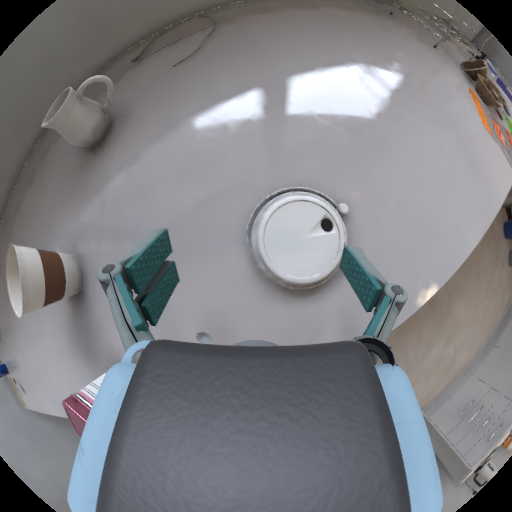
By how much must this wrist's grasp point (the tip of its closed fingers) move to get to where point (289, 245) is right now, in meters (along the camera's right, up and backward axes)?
(0.028, 0.009, -0.033)

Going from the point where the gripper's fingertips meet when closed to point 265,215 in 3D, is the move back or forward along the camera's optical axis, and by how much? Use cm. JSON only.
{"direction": "forward", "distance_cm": 3.4}

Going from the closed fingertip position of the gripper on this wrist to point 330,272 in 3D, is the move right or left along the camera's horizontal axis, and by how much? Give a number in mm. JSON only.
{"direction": "right", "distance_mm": 68}

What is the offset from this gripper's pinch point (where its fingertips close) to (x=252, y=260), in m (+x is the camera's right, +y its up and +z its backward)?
(-0.004, -0.004, -0.053)

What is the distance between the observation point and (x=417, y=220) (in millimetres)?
171

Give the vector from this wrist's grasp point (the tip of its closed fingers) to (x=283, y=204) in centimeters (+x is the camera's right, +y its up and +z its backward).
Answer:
(2.3, 4.5, -3.2)

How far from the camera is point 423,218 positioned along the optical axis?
170 mm

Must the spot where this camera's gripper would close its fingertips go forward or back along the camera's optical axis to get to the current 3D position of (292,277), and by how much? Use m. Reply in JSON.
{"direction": "forward", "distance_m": 0.033}

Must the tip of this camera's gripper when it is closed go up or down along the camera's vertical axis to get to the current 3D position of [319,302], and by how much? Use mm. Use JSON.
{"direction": "down", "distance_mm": 46}

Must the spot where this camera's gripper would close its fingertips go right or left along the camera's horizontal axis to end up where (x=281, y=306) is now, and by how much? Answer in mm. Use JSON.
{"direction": "right", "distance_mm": 24}

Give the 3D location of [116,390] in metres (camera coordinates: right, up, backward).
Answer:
(-0.032, -0.031, -0.029)

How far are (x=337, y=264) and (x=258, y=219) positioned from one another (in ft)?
0.277

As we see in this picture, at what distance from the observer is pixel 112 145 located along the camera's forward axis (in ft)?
0.649

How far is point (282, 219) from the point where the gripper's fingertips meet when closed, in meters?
0.051

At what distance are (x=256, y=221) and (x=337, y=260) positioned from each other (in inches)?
3.18

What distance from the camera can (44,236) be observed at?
0.705 feet

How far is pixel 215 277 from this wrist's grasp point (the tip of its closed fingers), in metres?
0.072

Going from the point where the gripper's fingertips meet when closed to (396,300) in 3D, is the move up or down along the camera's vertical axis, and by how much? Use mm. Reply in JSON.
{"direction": "down", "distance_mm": 22}

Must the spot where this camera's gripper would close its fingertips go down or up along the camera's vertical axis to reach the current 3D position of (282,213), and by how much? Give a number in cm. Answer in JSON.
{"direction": "up", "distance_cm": 3.7}

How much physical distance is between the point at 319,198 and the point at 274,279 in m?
0.087
